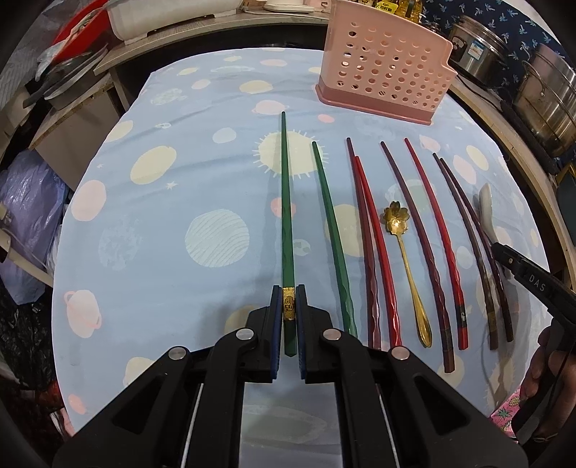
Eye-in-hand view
### From the camera, how far is point <223, 347>?
6.5 cm

### What distance is point <187, 268> from the camera at?
14.7 cm

### Work out how far point <223, 209> is from the camera's viewpoint.
17.0 cm

### Distance of point <127, 282> from the lens?
13.6 cm

### Say the depth of point <141, 100>.
25.3 cm

### Is point <240, 243> further away from the camera than point <346, 351>?
Yes

